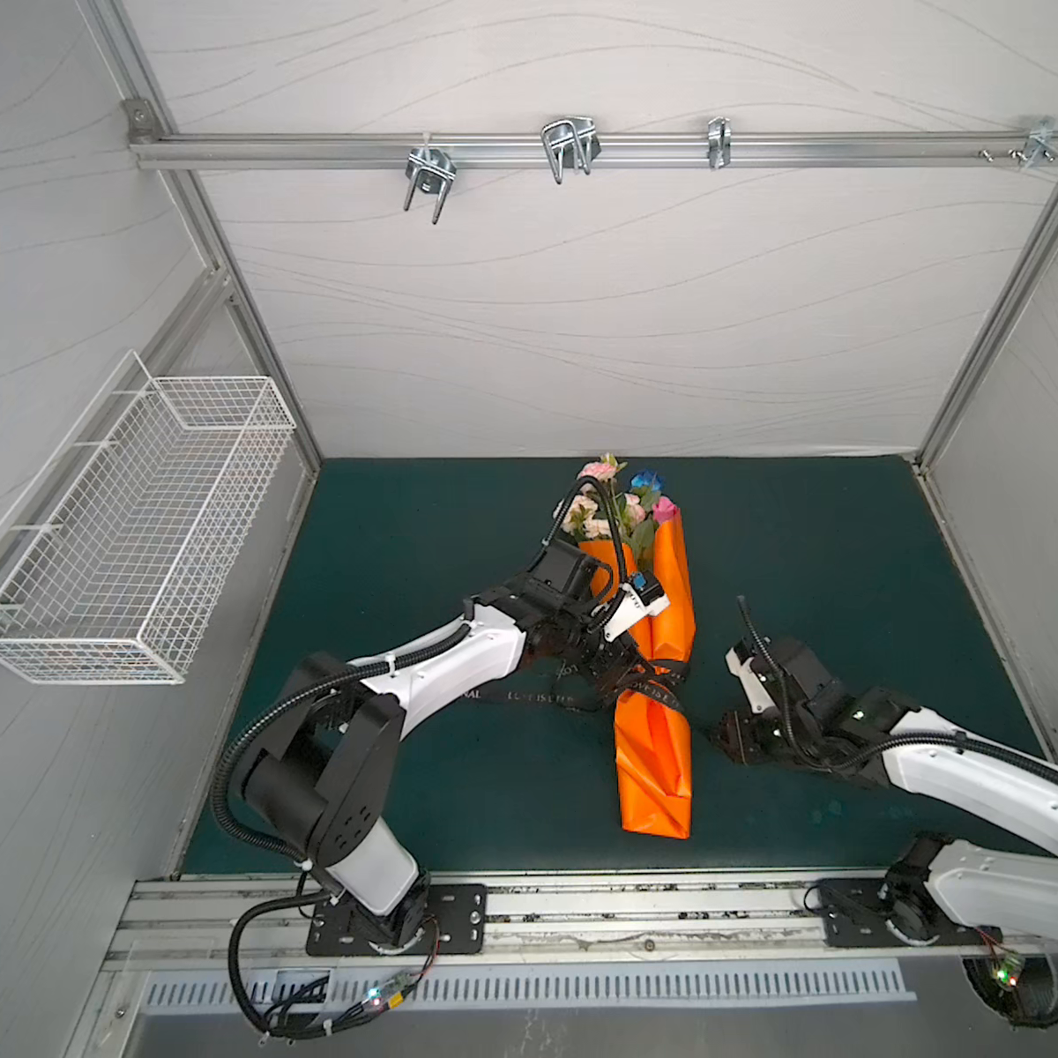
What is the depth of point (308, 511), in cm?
118.4
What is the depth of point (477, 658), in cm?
57.5
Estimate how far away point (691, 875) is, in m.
0.790
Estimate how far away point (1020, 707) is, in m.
0.934
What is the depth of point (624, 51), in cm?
76.0
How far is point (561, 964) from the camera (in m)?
0.730
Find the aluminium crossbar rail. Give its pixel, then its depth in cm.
(144, 150), 78.7 cm
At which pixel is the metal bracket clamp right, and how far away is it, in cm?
(1041, 143), 78.2 cm
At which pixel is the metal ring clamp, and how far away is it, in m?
(719, 147), 0.800 m
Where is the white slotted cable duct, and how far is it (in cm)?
(848, 978), 72.3 cm
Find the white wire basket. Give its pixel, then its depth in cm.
(115, 562), 69.6 cm
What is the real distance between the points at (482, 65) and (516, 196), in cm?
15.1
